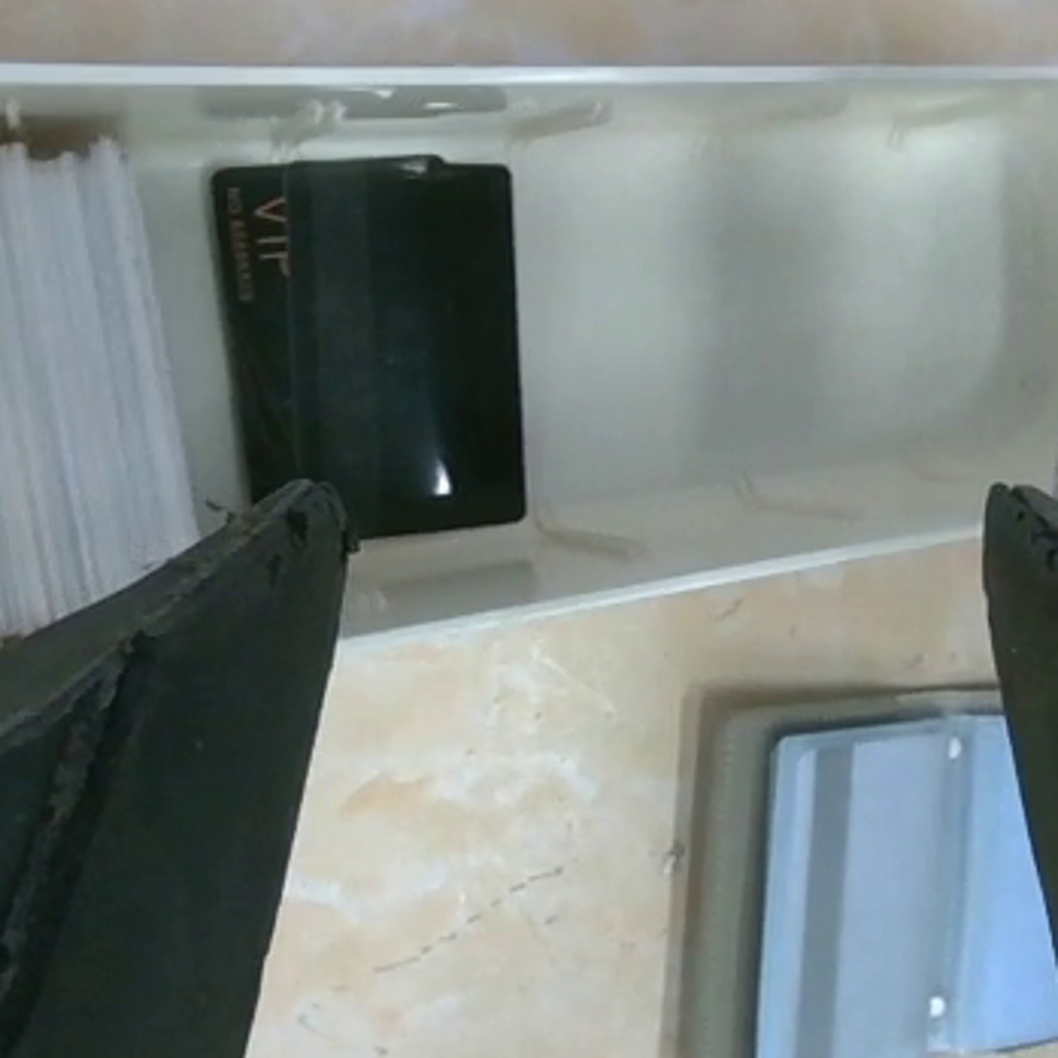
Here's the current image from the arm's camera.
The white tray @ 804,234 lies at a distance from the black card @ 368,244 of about 11.8 centimetres.
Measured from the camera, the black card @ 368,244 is 29.7 centimetres away.
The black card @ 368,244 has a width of 6.5 centimetres.
